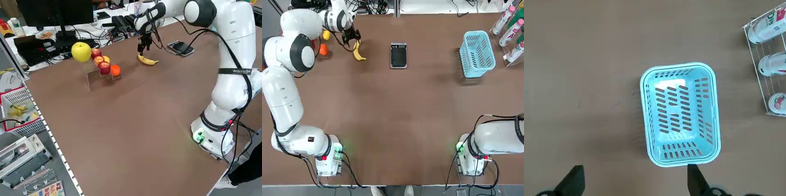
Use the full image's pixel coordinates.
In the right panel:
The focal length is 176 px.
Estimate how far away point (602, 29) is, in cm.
60.6
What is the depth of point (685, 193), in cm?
64.1
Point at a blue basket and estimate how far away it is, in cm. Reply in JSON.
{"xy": [680, 115], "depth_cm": 61.6}
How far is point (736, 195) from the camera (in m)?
0.638
